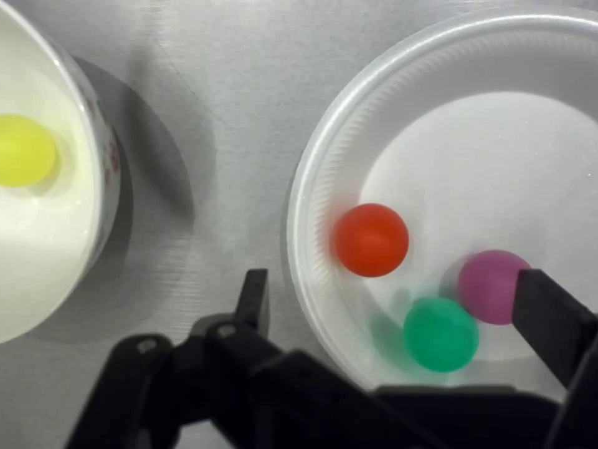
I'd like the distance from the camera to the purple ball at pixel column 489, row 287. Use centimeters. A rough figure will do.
23
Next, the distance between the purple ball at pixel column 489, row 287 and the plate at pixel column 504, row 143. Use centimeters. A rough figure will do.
8
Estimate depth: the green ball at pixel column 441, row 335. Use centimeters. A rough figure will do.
23
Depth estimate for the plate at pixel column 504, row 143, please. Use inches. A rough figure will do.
10
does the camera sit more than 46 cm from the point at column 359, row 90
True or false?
false
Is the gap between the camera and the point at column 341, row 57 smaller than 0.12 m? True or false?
false
